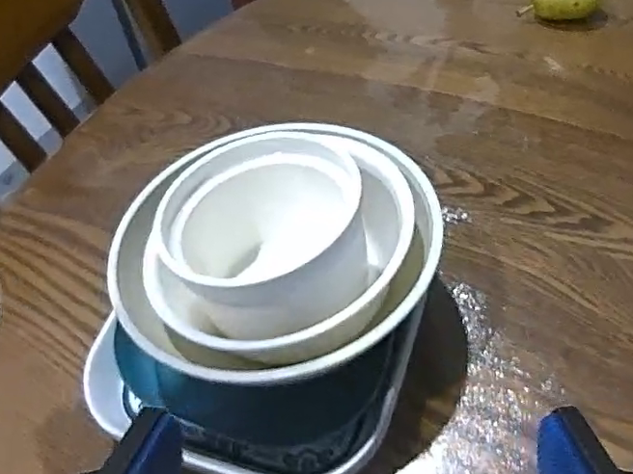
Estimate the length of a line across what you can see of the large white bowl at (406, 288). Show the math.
Real size ≈ 13.9 cm
Edges: (111, 299), (439, 210)
Size in the image = √((439 − 111)² + (299 − 210)²) = 340 px
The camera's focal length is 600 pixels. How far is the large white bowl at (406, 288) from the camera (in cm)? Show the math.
Depth = focal length × real size / size in the image = 600 × 13.9 / 340 = 24.5 cm
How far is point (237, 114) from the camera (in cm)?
42.8
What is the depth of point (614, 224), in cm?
31.0
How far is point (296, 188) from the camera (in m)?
0.255
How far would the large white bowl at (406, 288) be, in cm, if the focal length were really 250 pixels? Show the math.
Depth = focal length × real size / size in the image = 250 × 13.9 / 340 = 10.2 cm
